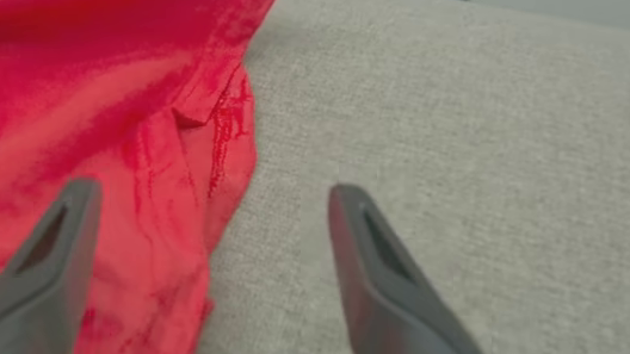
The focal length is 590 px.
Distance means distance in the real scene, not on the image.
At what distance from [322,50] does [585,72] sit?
109 millimetres

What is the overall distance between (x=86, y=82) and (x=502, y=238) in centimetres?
14.4

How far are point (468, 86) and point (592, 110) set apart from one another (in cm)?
4.5

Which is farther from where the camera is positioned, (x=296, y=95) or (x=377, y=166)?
(x=296, y=95)

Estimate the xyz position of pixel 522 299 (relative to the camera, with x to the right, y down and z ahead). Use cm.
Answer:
(5.4, 3.3, 16.7)

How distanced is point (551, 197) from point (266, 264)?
95 millimetres

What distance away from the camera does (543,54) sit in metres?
0.27

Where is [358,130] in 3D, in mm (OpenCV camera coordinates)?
(14, -17, 212)

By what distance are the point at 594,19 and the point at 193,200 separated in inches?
20.03

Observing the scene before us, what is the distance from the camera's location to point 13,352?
0.221 feet

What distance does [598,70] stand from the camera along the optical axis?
263 millimetres

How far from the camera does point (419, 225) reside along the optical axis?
0.18 m

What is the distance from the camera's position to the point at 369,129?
8.37 inches

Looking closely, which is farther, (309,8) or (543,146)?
(309,8)

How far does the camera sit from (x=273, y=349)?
14.8 centimetres

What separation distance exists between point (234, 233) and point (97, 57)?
8.7 centimetres

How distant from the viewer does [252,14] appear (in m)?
0.23

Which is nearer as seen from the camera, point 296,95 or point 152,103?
point 152,103

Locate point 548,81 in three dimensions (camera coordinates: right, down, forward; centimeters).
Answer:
(9.2, -3.9, 25.1)

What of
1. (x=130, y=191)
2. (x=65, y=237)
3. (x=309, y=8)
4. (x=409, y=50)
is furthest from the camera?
(x=309, y=8)

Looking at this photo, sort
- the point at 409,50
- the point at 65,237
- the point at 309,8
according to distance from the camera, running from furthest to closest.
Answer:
1. the point at 309,8
2. the point at 409,50
3. the point at 65,237

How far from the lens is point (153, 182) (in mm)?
172

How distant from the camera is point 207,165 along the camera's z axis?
186 mm
